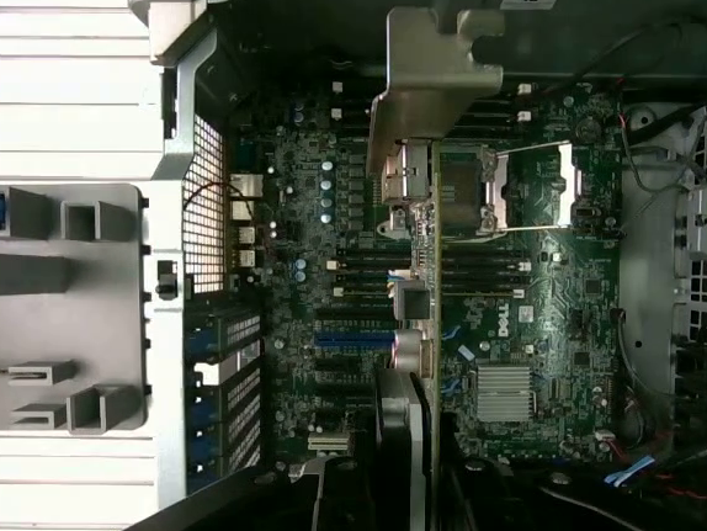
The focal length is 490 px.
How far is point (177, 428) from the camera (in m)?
0.241
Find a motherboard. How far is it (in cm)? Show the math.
Position in the image: (508, 245)
Edge pixels: (242, 278), (618, 271)
Apparent size = sqrt((618 - 242)^2 + (278 - 271)^2) = 376 px
Real size: about 29.8 cm
Depth = focal length * real size / apparent size = 490 * 29.8 / 376 = 38.8 cm
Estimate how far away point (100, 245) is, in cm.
40.4
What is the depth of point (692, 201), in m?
0.311
